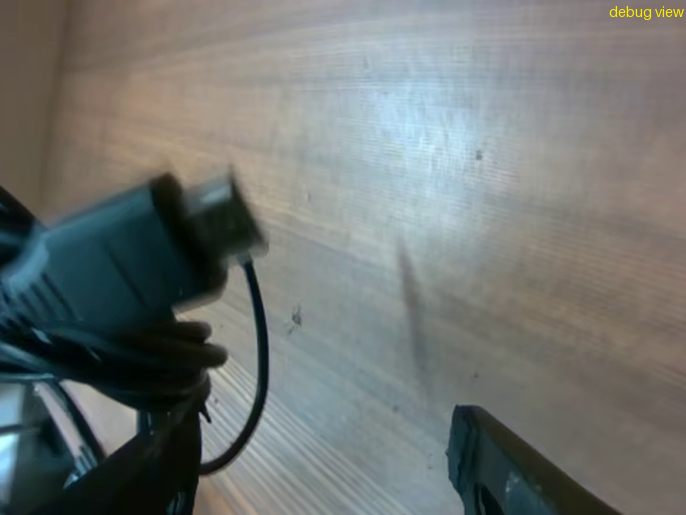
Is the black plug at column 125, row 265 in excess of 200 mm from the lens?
no
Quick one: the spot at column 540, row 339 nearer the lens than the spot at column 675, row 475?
no
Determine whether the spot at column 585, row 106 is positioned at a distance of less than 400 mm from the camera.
yes
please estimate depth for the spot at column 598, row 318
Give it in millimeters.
205 mm or so.
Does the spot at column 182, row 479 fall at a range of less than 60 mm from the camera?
no
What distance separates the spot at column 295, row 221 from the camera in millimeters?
341 mm from the camera.
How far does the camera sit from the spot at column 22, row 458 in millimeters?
About 2218 mm.
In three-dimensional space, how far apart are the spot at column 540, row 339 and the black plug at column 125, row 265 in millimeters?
Looks like 187 mm.
